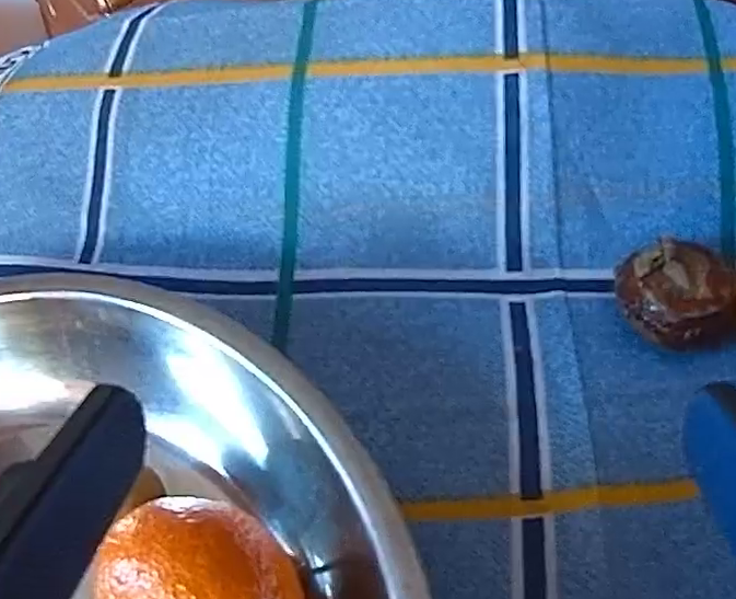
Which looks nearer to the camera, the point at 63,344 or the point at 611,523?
the point at 611,523

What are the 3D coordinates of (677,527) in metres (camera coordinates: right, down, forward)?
(0.081, 0.064, 0.159)

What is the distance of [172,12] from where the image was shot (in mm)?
258

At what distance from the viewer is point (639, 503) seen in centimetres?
16.6

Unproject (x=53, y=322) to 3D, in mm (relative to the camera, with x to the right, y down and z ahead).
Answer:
(-98, 10, 193)

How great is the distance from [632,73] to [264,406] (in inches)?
6.73

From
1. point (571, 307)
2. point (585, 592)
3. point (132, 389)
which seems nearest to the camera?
point (585, 592)

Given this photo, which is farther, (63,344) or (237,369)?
(63,344)

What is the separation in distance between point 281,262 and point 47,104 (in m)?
0.12

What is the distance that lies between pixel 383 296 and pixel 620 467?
94 mm

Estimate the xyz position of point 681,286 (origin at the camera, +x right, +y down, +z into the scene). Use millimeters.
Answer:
(96, -2, 189)

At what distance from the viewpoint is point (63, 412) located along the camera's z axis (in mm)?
200

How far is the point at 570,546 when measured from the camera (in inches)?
6.31

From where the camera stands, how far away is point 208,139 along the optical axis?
0.785 ft

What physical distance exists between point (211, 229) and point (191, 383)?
3.01 inches

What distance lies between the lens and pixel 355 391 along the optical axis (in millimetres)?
204

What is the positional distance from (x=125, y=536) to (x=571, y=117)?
0.627 feet

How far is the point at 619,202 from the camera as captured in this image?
0.719 ft

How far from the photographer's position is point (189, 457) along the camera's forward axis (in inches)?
7.33

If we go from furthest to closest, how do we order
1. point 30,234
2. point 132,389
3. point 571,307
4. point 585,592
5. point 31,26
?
point 31,26, point 30,234, point 571,307, point 132,389, point 585,592

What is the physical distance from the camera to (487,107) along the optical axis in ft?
0.74

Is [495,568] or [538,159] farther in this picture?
[538,159]

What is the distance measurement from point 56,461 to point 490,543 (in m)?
0.12
